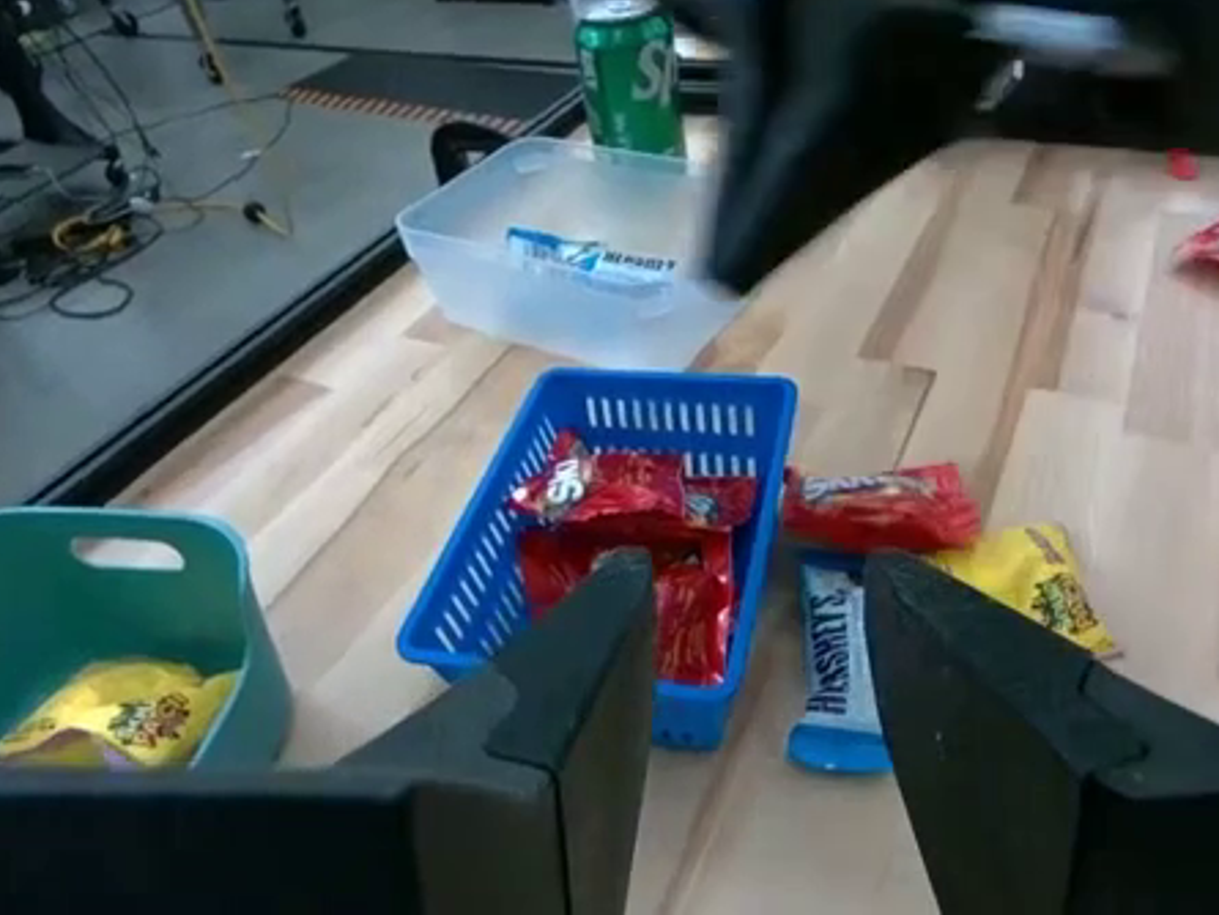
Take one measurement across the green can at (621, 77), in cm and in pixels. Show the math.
Actual size ≈ 6.1 cm
Opposite edges: (584, 81), (677, 73)
Size in pixels = √((677 − 584)² + (81 − 73)²) = 93 px
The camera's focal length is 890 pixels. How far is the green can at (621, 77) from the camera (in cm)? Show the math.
Depth = focal length × actual size / size in pixels = 890 × 6.1 / 93 = 58.4 cm
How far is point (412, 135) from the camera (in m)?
3.144
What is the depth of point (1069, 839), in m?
0.061
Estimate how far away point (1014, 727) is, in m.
0.067
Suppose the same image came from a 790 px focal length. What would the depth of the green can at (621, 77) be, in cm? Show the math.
Depth = focal length × actual size / size in pixels = 790 × 6.1 / 93 = 51.8 cm
